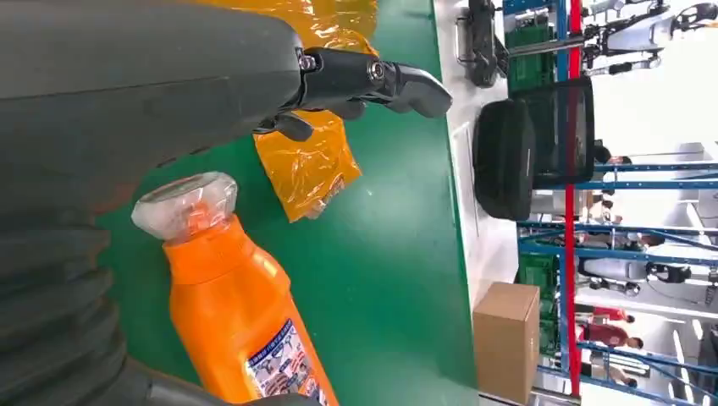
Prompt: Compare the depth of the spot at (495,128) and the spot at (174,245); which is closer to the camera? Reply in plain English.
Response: The closer one is the spot at (174,245).

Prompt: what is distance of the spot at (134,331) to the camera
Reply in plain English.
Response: The depth is 22.9 cm.

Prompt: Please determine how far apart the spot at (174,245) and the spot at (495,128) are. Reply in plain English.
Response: Looks like 73.9 cm.

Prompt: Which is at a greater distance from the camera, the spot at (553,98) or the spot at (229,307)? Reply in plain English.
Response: I'd go with the spot at (553,98).

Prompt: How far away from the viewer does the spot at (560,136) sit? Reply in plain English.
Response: The camera is 142.6 cm from the spot at (560,136).

